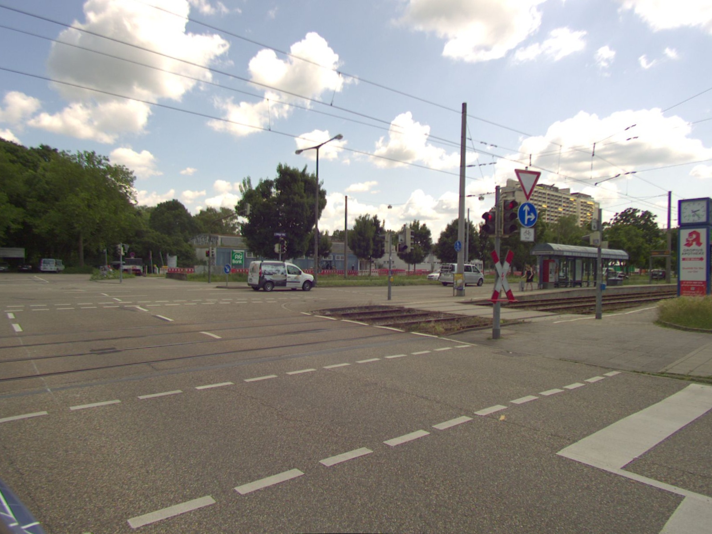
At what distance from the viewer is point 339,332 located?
1073 cm

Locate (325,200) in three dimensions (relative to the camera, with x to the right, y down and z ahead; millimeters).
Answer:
(-3270, -7031, 48160)

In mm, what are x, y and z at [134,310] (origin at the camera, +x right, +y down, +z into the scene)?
(-7017, 1354, 13920)

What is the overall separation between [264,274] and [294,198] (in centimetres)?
1880

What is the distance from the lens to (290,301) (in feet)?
62.4

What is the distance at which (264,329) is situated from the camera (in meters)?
10.7

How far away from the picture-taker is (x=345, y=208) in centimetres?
5319

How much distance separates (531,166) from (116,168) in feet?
223

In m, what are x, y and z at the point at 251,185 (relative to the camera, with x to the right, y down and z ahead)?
(-11.07, -8.39, 46.69)

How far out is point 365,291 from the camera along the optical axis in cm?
2832

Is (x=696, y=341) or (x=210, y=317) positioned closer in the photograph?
(x=696, y=341)

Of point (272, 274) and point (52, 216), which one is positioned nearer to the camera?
point (272, 274)

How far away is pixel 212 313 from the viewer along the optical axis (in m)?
13.9

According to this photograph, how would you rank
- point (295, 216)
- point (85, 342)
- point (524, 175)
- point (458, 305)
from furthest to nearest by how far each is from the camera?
point (295, 216) > point (458, 305) > point (524, 175) > point (85, 342)

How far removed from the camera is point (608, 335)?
10158mm

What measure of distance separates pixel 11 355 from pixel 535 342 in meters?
9.85

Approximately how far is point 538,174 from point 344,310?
26.9 ft

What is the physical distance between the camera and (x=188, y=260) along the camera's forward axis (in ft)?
215

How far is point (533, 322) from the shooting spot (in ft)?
41.1

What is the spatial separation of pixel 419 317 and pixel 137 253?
5898 cm

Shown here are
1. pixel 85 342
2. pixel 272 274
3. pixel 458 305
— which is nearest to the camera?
pixel 85 342

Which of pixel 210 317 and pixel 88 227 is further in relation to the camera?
pixel 88 227

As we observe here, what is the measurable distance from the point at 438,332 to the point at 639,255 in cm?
5002
